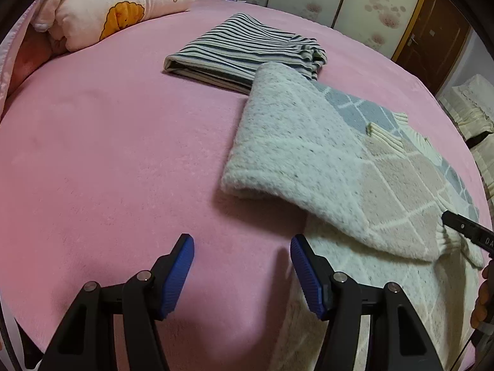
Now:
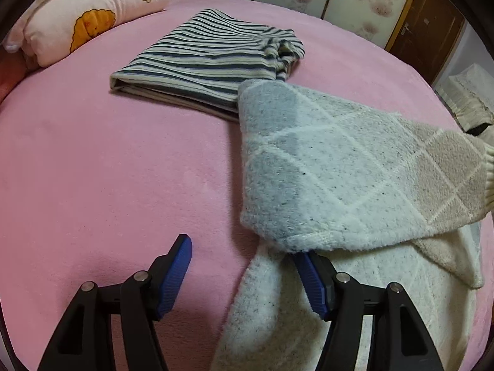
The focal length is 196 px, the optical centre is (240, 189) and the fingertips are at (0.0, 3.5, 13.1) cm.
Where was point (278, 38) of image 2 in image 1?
[309, 45]
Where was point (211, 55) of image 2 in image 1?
[256, 53]
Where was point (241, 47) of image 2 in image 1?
[280, 49]
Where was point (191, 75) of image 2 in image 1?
[242, 67]
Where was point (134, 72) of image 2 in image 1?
[190, 57]
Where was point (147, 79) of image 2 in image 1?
[204, 64]
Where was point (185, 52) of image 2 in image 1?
[232, 48]
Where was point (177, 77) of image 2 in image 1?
[231, 66]
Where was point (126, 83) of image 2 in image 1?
[182, 66]
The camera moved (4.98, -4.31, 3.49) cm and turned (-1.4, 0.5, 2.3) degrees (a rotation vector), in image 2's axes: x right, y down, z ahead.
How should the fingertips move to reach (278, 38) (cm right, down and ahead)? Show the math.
In image 1: (309, 45)
Lens distortion: too large to triangulate
Estimated depth: about 20.3 cm
Right of the camera: about 5.1 cm
Down from the camera: about -20.4 cm
From the fingertips = (right, down, depth) - fingertips = (5.1, -20.4, 20.3) - (0.0, 3.5, 13.1) = (5.1, -23.9, 7.2) cm
Would closing now pinch that exact spot? no
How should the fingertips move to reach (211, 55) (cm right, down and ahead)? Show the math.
In image 1: (256, 53)
Lens distortion: too large to triangulate
Estimated depth: about 19.7 cm
Right of the camera: about -3.6 cm
Down from the camera: about -16.4 cm
From the fingertips = (right, down, depth) - fingertips = (-3.6, -16.4, 19.7) - (0.0, 3.5, 13.1) = (-3.6, -19.9, 6.6) cm
Would closing now pinch that exact spot? no
